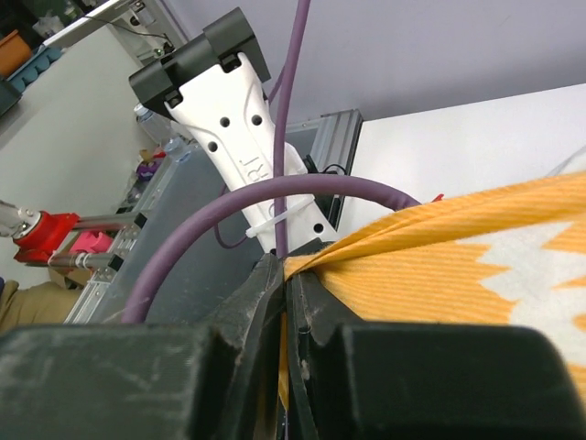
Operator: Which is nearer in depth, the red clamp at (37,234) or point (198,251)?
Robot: Point (198,251).
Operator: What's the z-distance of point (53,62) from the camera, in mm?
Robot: 2258 mm.
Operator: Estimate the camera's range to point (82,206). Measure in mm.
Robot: 2280 mm.
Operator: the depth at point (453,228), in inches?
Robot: 4.1 in.
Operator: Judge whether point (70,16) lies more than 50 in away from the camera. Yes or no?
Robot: Yes.
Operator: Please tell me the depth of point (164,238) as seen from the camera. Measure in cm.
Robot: 80.4 cm.
